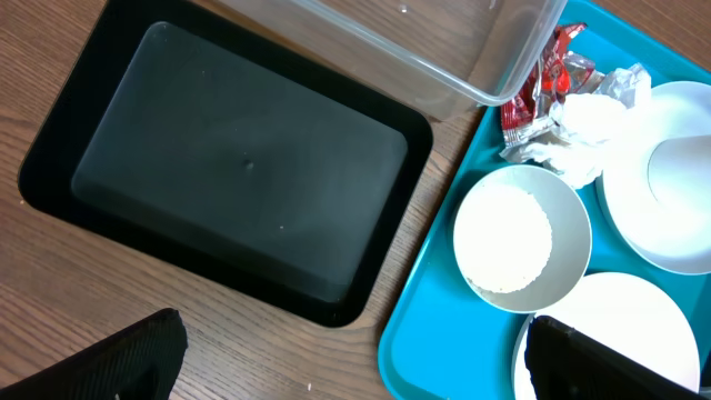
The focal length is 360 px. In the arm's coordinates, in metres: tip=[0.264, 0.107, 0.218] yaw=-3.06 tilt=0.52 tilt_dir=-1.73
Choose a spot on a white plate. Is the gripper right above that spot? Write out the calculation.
White plate: pixel (616, 307)
Spot straight below the gripper: (320, 252)
Gap right in the image ~ 0.284 m
Gap up in the image ~ -0.054 m
Image right, in the arm's axes = (cos(yaw), sin(yaw)) = (cos(-3.06), sin(-3.06)) = (-0.997, -0.082)
Image up, in the arm's axes = (-sin(yaw), cos(yaw)) = (0.082, -0.997)
Move = gap right * image right + gap up * image up = 0.284 * (-0.997, -0.082) + (-0.054) * (0.082, -0.997) = (-0.288, 0.031) m
New position = tip + move = (0.264, 0.107) + (-0.288, 0.031) = (-0.024, 0.138) m
Distance to move = sqrt((-0.288)**2 + 0.031**2) = 0.290 m
Lined up (within 0.02 m)? 0.290 >= 0.02, so no
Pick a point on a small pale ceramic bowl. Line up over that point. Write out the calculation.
Small pale ceramic bowl: pixel (531, 178)
Spot straight below the gripper: (320, 252)
Gap right in the image ~ 0.179 m
Gap up in the image ~ 0.066 m
Image right, in the arm's axes = (cos(yaw), sin(yaw)) = (cos(-3.06), sin(-3.06)) = (-0.997, -0.082)
Image up, in the arm's axes = (-sin(yaw), cos(yaw)) = (0.082, -0.997)
Move = gap right * image right + gap up * image up = 0.179 * (-0.997, -0.082) + 0.066 * (0.082, -0.997) = (-0.173, -0.080) m
New position = tip + move = (0.264, 0.107) + (-0.173, -0.080) = (0.091, 0.027) m
Distance to move = sqrt((-0.173)**2 + (-0.080)**2) = 0.191 m
Lined up before moving (within 0.02 m)? 0.191 >= 0.02, so no
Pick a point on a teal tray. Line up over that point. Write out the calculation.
Teal tray: pixel (448, 339)
Spot straight below the gripper: (320, 252)
Gap right in the image ~ 0.117 m
Gap up in the image ~ -0.080 m
Image right, in the arm's axes = (cos(yaw), sin(yaw)) = (cos(-3.06), sin(-3.06)) = (-0.997, -0.082)
Image up, in the arm's axes = (-sin(yaw), cos(yaw)) = (0.082, -0.997)
Move = gap right * image right + gap up * image up = 0.117 * (-0.997, -0.082) + (-0.080) * (0.082, -0.997) = (-0.123, 0.070) m
New position = tip + move = (0.264, 0.107) + (-0.123, 0.070) = (0.141, 0.177) m
Distance to move = sqrt((-0.123)**2 + 0.070**2) = 0.142 m
Lined up before moving (within 0.02 m)? 0.142 >= 0.02, so no
